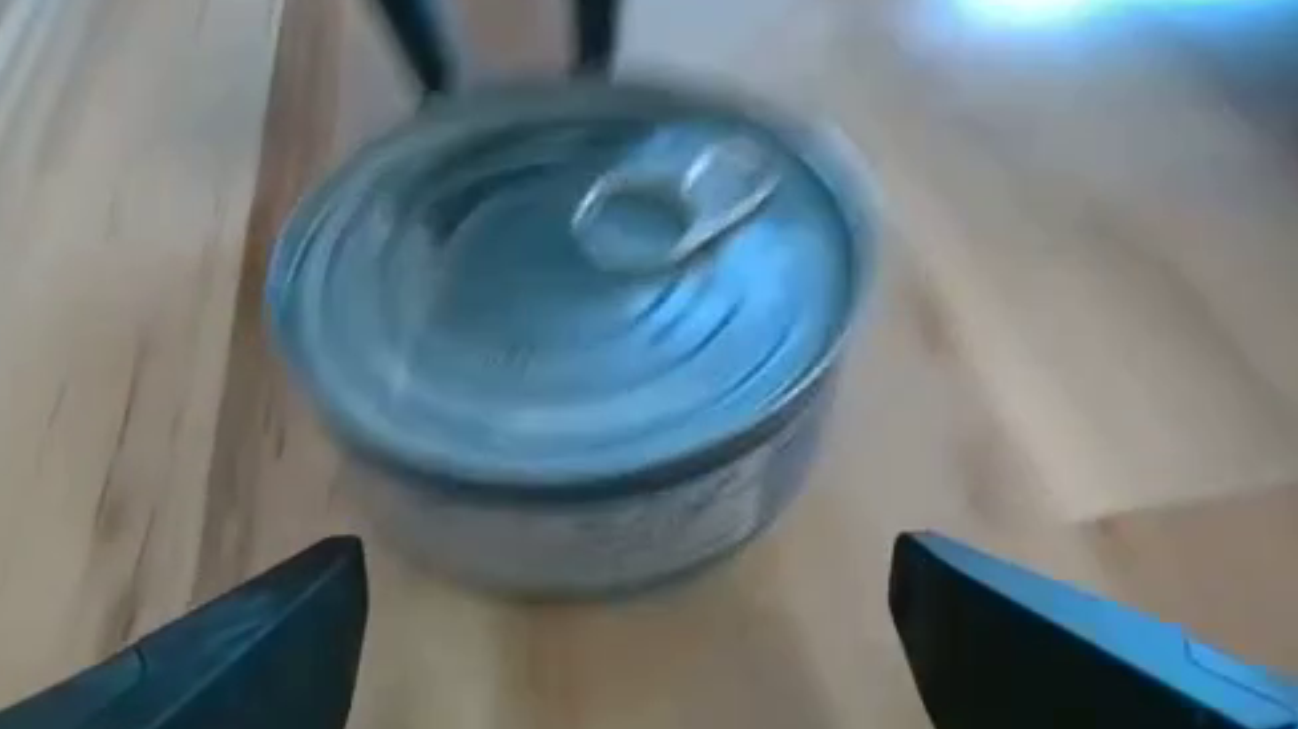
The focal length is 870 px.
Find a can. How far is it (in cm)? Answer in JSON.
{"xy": [570, 278], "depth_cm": 12.2}
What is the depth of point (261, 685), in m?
0.08
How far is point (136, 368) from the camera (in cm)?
16.8
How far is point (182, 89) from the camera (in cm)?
23.5
